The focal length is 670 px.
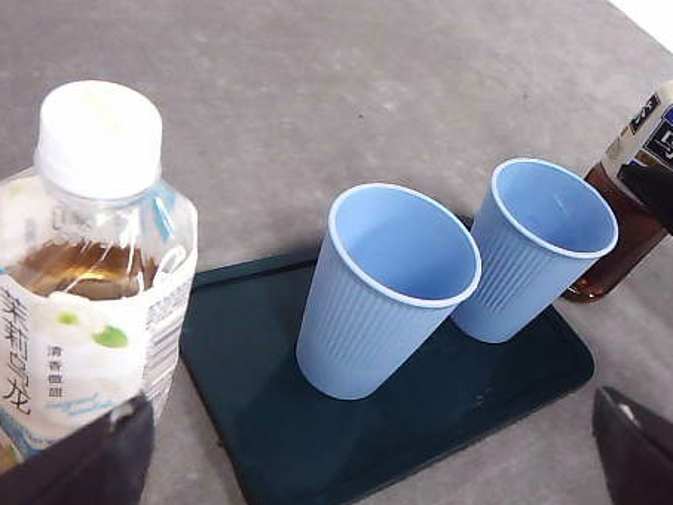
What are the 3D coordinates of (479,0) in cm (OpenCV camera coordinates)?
(18.6, -32.8, 87.0)

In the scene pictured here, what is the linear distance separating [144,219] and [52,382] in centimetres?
6.3

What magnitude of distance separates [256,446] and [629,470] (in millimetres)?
281

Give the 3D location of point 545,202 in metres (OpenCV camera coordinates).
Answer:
(0.140, -0.033, 0.444)

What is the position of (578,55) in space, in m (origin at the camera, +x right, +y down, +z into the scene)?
(0.310, -0.253, 0.851)

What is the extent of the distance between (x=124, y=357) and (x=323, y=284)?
0.143 metres

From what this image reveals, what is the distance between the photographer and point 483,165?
24.26 inches

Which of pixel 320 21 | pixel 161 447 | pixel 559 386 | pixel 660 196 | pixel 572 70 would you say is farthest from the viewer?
pixel 572 70

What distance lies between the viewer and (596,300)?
1.730 feet

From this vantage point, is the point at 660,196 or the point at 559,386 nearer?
the point at 660,196

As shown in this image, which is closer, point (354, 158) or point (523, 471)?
point (523, 471)

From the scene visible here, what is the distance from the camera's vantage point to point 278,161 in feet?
1.749

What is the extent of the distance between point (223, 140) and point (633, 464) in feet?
1.525

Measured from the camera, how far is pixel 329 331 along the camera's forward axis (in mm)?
352

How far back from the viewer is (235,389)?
0.379m

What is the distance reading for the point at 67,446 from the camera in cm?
10.3

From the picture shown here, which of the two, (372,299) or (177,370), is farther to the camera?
(177,370)

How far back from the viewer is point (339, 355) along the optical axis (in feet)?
1.180

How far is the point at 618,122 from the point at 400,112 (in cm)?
29.2

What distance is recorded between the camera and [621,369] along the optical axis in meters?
0.489

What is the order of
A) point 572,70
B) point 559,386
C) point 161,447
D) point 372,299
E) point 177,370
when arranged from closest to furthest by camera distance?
point 372,299, point 161,447, point 177,370, point 559,386, point 572,70

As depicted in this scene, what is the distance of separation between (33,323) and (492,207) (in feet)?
0.890

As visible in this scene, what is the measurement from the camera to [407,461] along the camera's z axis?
1.242ft
